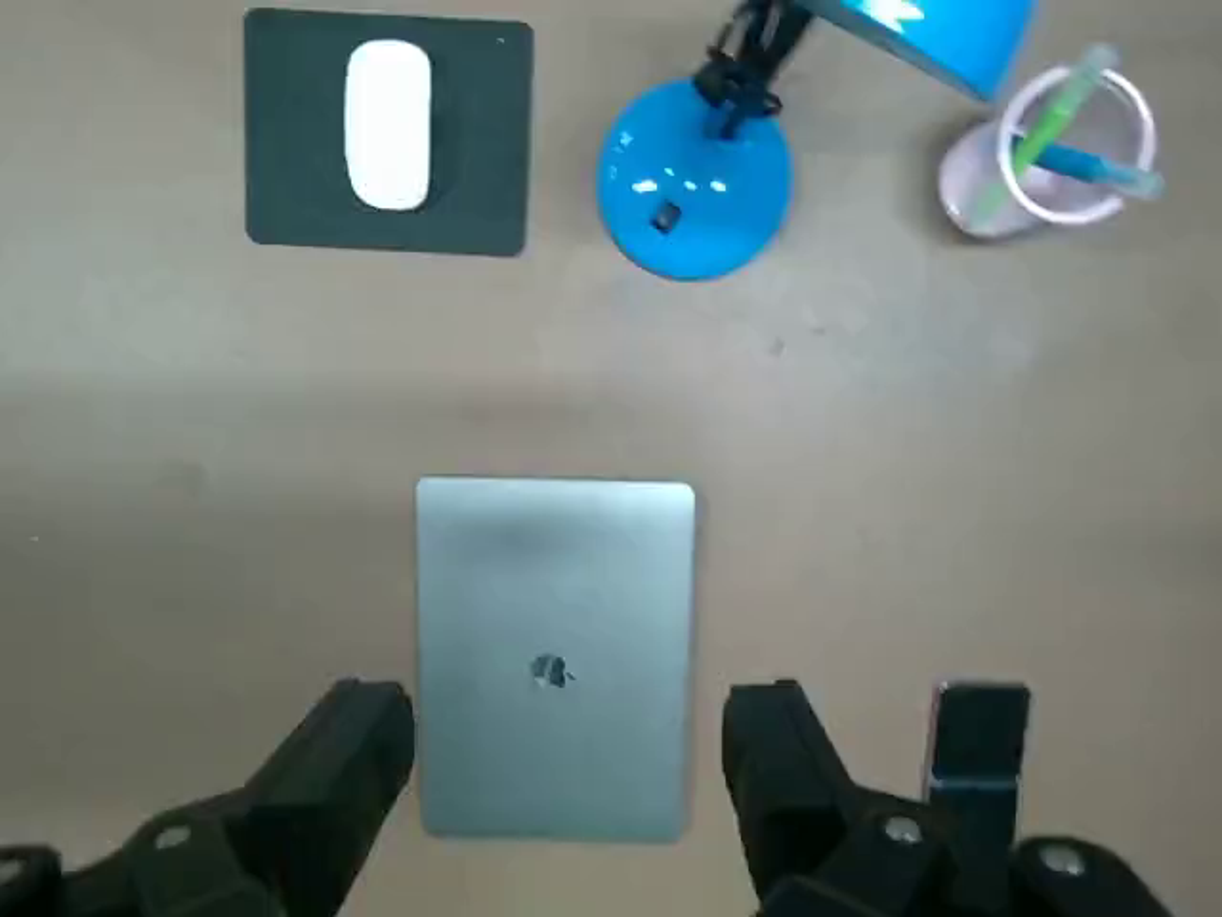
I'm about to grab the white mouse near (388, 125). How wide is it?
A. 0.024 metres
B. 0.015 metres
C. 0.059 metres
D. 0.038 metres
C
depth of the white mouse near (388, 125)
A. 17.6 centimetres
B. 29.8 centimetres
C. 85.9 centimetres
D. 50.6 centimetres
D
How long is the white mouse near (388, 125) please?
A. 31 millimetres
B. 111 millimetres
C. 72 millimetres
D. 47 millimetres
B
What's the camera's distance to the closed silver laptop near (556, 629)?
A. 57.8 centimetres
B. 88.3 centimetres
A
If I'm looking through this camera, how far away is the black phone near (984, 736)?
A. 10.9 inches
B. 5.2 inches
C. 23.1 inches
C
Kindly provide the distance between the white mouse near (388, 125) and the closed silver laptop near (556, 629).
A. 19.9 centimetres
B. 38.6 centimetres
B
